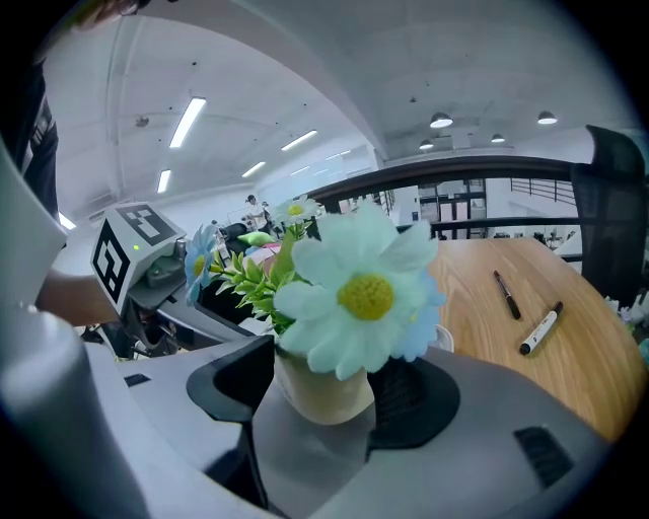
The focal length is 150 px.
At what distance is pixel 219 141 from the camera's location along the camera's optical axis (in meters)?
3.223

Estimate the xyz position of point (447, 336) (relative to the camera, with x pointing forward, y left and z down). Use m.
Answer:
(0.140, -0.149, 0.089)

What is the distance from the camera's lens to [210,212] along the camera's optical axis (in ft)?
15.706

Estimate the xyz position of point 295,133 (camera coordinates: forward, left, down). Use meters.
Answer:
(4.049, 0.810, -4.069)

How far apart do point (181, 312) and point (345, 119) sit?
17.542 feet

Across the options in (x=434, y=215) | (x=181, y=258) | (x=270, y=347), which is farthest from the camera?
(x=434, y=215)

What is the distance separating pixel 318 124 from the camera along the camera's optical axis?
147.07 inches

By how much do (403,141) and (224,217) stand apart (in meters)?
7.513

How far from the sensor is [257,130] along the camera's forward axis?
345.8cm

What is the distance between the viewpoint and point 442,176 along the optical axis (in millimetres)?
403

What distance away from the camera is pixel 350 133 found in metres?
3.769

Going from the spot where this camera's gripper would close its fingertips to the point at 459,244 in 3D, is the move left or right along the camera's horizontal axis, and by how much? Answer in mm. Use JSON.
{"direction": "right", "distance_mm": 428}

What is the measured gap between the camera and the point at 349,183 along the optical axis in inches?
22.06

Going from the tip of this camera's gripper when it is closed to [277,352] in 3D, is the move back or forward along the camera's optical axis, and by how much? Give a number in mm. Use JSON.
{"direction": "back", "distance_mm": 21}

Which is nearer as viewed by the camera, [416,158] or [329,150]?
[329,150]

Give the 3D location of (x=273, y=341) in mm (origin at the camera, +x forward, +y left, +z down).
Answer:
(85, 29, 49)

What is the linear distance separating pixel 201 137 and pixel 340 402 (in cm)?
513.9

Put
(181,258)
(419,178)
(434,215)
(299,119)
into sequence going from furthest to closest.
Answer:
(434,215) → (299,119) → (419,178) → (181,258)

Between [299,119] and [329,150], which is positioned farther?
[329,150]

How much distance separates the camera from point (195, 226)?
4.344 meters

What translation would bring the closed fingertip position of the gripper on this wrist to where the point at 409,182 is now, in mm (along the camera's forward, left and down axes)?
(362, -319, -329)

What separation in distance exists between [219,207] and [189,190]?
1.292 meters

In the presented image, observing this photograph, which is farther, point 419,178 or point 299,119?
point 299,119

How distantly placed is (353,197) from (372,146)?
456.3cm

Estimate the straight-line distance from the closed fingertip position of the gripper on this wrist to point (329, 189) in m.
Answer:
0.613

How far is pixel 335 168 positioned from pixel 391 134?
9.464 feet

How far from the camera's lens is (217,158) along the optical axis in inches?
159.42
